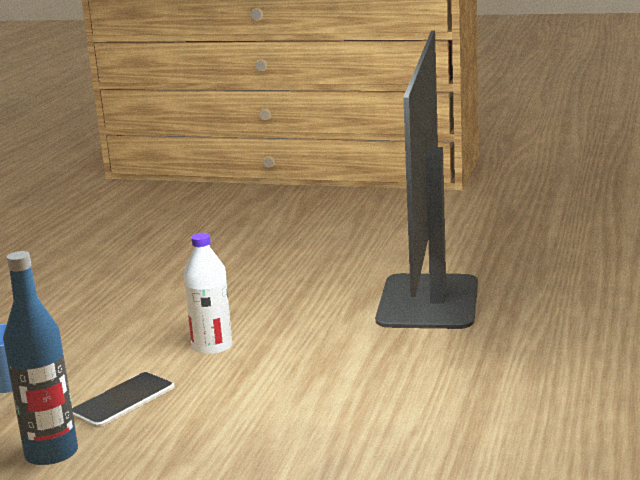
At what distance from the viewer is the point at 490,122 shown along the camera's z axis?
3088mm

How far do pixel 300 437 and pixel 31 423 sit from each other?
14.73 inches

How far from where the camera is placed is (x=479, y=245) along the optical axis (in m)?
2.23

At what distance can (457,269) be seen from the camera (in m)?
2.12

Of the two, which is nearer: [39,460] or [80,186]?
[39,460]

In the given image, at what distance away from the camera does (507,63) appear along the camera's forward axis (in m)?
3.77

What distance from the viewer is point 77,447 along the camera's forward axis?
1.59 m

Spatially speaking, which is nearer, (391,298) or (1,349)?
(1,349)

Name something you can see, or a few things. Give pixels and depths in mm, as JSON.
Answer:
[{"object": "bottle", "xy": [37, 371], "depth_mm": 1506}]

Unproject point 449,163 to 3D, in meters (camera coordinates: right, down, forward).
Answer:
(0.294, -0.174, 2.532)

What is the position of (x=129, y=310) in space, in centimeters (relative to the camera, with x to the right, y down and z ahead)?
(-34.8, 12.9, 203.8)

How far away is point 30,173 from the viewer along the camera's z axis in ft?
9.51

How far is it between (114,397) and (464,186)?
1.15m

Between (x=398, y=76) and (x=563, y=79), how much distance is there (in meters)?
1.19

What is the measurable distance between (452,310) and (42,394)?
29.05 inches

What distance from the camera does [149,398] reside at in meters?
1.71

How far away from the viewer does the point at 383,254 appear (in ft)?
7.28

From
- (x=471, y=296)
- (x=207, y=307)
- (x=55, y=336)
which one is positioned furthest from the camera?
(x=471, y=296)
